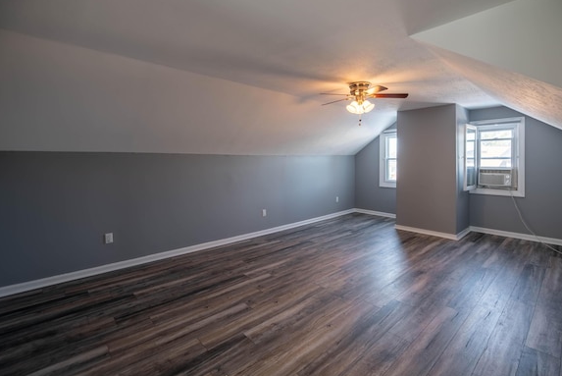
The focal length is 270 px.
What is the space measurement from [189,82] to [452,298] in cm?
373

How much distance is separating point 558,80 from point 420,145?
3.77 m

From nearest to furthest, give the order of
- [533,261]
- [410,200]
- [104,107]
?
1. [104,107]
2. [533,261]
3. [410,200]

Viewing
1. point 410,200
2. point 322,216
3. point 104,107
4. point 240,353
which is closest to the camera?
point 240,353

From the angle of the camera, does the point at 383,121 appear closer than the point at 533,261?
No

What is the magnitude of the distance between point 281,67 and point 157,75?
1.32m

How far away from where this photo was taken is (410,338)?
7.27 ft

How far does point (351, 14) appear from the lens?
1.73 metres

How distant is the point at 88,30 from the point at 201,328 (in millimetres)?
2560

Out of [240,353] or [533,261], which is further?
[533,261]

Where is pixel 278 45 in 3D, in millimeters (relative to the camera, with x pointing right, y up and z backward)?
(-21, 1211, -2261)

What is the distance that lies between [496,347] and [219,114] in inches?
151

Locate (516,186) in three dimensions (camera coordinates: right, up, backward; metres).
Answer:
(4.24, 0.04, -4.65)

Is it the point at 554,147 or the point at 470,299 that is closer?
the point at 470,299

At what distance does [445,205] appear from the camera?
4740mm

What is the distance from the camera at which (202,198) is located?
453 centimetres

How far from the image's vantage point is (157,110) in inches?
132

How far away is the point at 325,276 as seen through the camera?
3439mm

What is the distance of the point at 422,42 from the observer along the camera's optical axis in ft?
6.65

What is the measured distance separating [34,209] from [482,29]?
4.65 metres

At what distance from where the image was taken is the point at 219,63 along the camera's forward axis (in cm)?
270

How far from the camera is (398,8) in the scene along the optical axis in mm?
1634

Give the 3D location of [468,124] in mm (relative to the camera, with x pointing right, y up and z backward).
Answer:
(3497, 1192, -4825)
